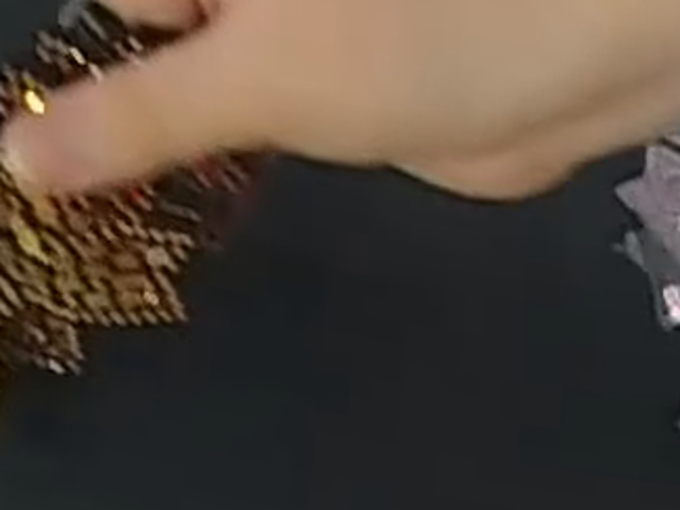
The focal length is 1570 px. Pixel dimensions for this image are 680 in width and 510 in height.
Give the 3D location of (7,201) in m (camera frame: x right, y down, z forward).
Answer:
(-0.065, -0.011, 0.313)

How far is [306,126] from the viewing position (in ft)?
0.97

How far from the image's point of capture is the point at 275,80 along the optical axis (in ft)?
0.96

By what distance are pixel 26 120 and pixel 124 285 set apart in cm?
4.4

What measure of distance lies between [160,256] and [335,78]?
6.2cm

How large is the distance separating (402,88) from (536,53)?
0.03 m

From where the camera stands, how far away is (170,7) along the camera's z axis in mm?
310

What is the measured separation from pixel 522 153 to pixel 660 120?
0.03m

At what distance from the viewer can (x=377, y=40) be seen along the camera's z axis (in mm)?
287

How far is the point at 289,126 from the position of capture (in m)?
0.29

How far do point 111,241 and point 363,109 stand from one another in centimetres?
6.4

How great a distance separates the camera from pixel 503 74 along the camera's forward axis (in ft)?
0.96

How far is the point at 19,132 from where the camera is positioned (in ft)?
1.00

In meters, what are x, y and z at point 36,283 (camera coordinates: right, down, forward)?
(-0.061, 0.005, 0.323)

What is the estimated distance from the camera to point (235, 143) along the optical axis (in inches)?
11.73

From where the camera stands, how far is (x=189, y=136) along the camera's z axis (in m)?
0.30

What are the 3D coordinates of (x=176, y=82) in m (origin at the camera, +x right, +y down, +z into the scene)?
(-0.031, -0.032, 0.296)
